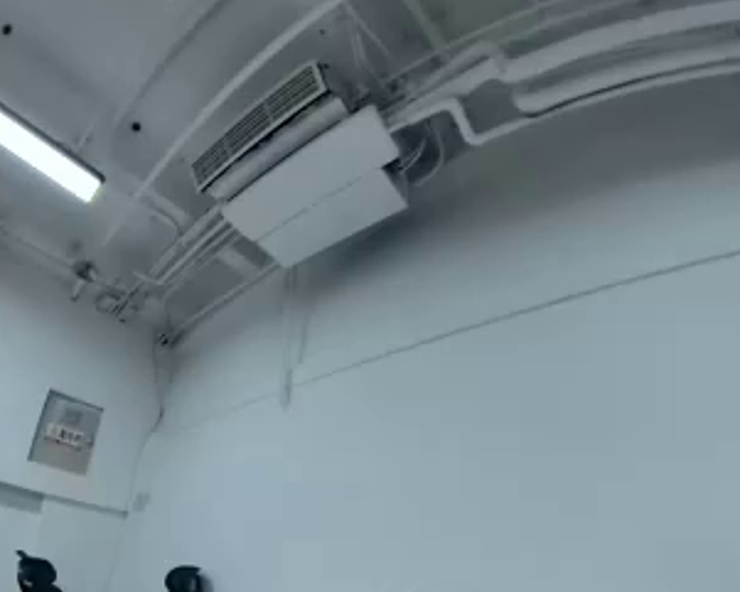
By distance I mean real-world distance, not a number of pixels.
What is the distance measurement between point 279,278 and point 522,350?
189.3 cm

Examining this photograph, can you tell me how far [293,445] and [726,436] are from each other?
67.36 inches

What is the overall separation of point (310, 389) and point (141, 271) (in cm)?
197.8

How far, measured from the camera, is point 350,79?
179.3cm

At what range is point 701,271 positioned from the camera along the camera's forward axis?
1.001 metres

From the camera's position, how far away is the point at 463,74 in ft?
4.568

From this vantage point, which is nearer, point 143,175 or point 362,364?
point 362,364

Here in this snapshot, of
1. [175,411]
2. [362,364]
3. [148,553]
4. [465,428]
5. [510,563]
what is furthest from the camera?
[175,411]

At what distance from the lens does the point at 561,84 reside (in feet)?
4.066

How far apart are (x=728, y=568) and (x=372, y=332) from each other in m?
1.619

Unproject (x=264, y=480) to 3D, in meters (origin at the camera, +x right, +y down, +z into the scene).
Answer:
(-0.553, 0.885, 1.670)

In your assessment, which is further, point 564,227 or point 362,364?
point 362,364

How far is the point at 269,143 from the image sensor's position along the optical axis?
1733 millimetres

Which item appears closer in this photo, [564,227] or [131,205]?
[564,227]

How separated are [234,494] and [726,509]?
2.110m

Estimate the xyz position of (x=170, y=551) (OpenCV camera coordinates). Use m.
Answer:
(-1.336, 1.510, 1.854)

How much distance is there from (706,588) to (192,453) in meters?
2.724

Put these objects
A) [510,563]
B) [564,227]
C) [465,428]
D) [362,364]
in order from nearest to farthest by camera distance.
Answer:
[510,563] < [465,428] < [564,227] < [362,364]

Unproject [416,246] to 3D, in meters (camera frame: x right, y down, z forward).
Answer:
(0.236, -0.257, 1.965)

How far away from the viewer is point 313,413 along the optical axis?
170.8 cm

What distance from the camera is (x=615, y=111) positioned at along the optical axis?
1.720 meters

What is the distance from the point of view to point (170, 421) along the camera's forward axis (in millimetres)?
2704

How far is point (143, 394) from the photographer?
2.910 m
